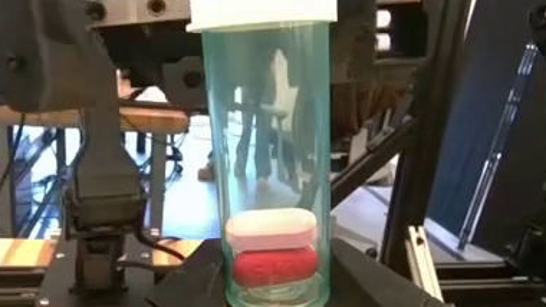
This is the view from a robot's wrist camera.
Query: If I'm looking through this camera, how far away is the point at 283,261? In metres, please. Digits only.
Result: 0.093
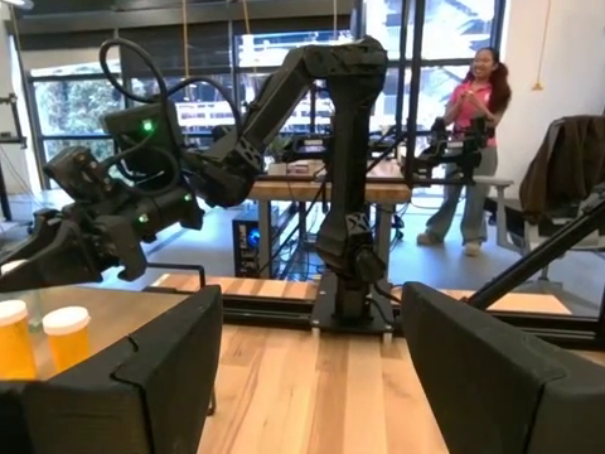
Query: If I'm looking through this camera, how far away is the point at 385,387? In metres, please. Digits only.
Result: 0.515
